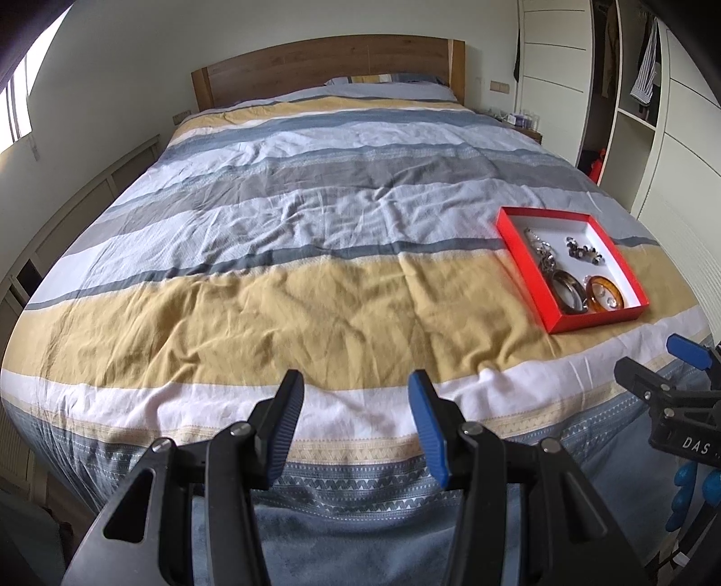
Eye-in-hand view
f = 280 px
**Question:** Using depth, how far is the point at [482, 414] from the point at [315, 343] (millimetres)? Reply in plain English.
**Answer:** It's about 163 mm.

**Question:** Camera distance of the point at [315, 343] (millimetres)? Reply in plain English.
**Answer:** 254 mm, roughly.

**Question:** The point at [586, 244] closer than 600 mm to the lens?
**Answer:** yes

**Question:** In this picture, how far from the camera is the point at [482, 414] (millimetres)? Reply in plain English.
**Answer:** Looks like 202 mm.

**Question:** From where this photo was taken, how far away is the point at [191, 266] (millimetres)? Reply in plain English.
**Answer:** That's 359 mm.

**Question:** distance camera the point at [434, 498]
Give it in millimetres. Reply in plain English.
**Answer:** 165 mm, roughly.

